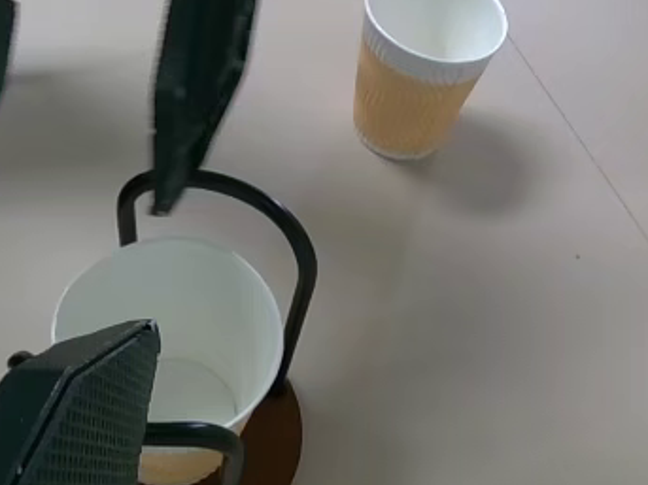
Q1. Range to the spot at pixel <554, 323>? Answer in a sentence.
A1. It's roughly 36.9 centimeters from the lens.

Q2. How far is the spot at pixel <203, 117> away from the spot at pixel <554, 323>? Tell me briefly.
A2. About 25.7 centimeters apart.

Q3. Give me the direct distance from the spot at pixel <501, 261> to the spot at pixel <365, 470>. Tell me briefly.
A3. Just about 13.6 centimeters.

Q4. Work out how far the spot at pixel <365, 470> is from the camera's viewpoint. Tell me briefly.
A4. Roughly 31.1 centimeters from the viewpoint.

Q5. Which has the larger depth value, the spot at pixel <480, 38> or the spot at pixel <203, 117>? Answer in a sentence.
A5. The more distant is the spot at pixel <480, 38>.

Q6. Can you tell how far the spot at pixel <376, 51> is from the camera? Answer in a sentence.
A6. The spot at pixel <376, 51> sits about 36.3 centimeters away.

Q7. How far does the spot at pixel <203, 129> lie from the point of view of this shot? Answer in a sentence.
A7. It's about 16.7 centimeters away.

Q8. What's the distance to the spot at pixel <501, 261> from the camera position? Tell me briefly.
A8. Approximately 38.5 centimeters.

